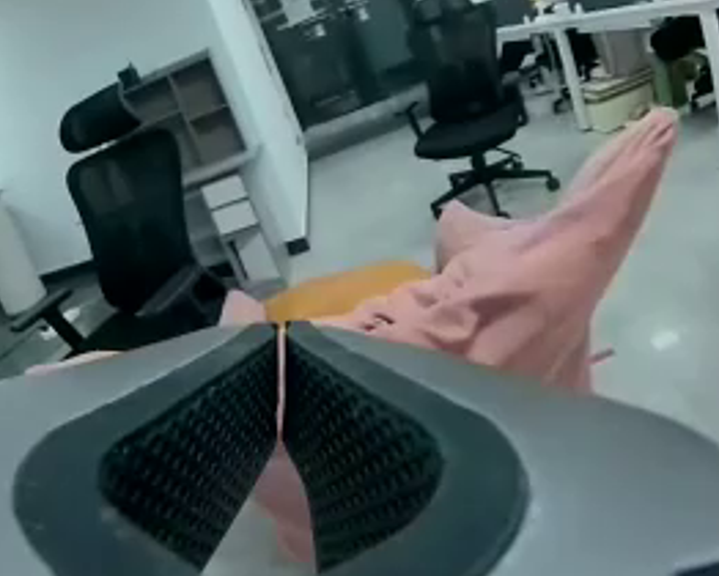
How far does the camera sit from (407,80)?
403.2 centimetres

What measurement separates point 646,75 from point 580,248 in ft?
8.75

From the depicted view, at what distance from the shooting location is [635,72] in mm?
2120

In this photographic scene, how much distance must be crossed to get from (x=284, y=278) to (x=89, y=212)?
3.418 ft

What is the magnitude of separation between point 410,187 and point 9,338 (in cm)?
253.8

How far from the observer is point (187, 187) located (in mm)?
1789

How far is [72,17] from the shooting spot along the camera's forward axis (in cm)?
159.7

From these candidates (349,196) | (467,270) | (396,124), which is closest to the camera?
(467,270)

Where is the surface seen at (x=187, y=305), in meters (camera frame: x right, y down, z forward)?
(-0.426, 0.063, 1.030)

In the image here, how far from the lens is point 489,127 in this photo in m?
1.86

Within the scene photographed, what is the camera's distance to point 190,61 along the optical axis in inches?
68.81

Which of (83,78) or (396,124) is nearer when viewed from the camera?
(83,78)

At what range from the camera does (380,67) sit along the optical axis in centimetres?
392.2

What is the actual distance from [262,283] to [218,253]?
1.229 feet

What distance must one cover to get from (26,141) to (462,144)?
8.241 ft

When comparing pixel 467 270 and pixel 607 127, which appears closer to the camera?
pixel 467 270

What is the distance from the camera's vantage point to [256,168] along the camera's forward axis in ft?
6.78

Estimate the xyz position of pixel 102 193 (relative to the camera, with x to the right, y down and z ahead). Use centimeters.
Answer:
(-85.1, -26.6, 120.4)

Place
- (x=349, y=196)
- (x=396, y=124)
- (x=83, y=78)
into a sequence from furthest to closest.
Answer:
(x=396, y=124) → (x=349, y=196) → (x=83, y=78)

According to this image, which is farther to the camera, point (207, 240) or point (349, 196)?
point (349, 196)

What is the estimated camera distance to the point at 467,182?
217.2 cm

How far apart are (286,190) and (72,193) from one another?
1.27 meters

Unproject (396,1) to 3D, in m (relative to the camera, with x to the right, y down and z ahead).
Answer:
(0.496, -2.863, 3.593)
